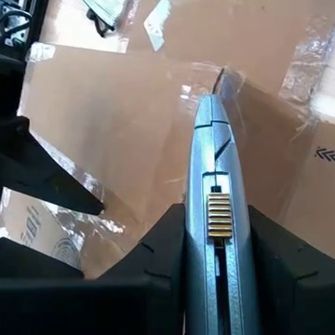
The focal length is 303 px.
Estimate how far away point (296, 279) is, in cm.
5.8
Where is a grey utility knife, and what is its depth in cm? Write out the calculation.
Location: (210, 167)
Endpoints: (185, 214), (248, 214)
Apparent size = 248 - 185 = 63 px
True size ≈ 1.7 cm
Distance from the camera = focal length × true size / apparent size = 303 × 1.7 / 63 = 8.2 cm
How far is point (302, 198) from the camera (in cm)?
18.3
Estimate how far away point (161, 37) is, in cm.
29.2
